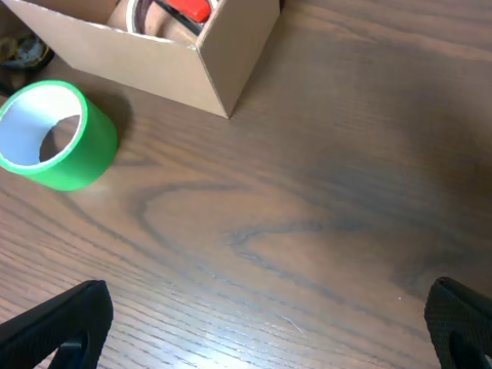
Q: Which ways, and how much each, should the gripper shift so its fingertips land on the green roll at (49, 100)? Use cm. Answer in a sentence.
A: Head 20.3 centimeters left, 1.3 centimeters up and 23.7 centimeters forward.
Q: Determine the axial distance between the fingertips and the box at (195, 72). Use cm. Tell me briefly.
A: 19.4 centimeters more.
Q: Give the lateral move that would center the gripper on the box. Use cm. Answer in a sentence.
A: That's 5.6 centimeters left.
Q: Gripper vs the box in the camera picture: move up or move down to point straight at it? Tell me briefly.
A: Up in the wrist-cam view.
